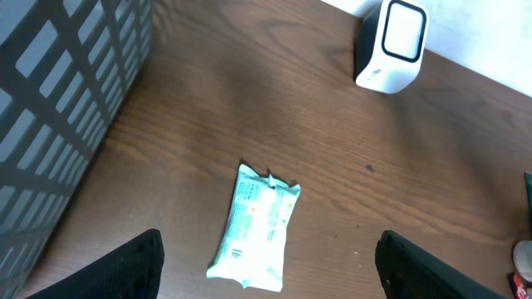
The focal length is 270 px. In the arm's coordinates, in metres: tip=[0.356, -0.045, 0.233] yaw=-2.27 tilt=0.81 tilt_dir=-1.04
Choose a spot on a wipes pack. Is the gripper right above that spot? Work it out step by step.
Wipes pack: pixel (250, 257)
Spot straight below the gripper: (197, 234)
Offset right in the picture ≈ 0.057 m
Offset up in the picture ≈ -0.024 m
Picture right, in the arm's axes = (cos(yaw), sin(yaw)) = (cos(-2.27), sin(-2.27)) = (-0.644, -0.765)
Picture up, in the arm's axes = (-sin(yaw), cos(yaw)) = (0.765, -0.644)
Move = offset right × picture right + offset up × picture up = 0.057 × (-0.644, -0.765) + (-0.024) × (0.765, -0.644) = (-0.055, -0.028) m
Target = tip + move = (0.356, -0.045) + (-0.055, -0.028) = (0.301, -0.073) m
Distance to move = √((-0.055)² + (-0.028)²) = 0.062 m
Lined up (within 0.02 m)? 0.062 ≥ 0.02, so no
